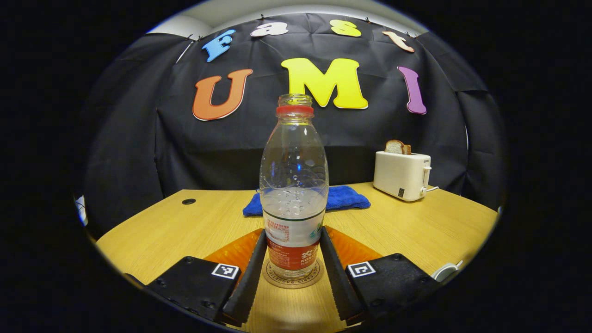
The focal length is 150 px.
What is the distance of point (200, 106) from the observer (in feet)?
1.525

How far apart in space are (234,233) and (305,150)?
255mm

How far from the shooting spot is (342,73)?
444 millimetres

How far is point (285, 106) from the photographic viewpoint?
96 mm

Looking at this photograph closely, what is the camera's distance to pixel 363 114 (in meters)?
0.475

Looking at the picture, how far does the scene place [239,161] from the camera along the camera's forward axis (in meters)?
0.488

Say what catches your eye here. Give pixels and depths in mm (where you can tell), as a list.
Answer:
- round coaster [292, 279]: 121 mm
- clear water bottle [293, 185]

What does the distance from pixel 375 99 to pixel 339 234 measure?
0.586 m

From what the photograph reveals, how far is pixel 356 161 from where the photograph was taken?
0.511 m

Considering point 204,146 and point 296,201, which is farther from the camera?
point 204,146

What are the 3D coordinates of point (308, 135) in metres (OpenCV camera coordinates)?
(0.009, -0.027, 0.099)

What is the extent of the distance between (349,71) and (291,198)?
2.059 feet

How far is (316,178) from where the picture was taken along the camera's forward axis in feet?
0.326

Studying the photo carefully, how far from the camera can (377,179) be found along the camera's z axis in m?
0.450

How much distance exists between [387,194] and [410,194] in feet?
0.292

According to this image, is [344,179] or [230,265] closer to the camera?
[230,265]

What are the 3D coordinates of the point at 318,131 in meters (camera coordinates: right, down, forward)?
(0.078, -0.149, 0.477)
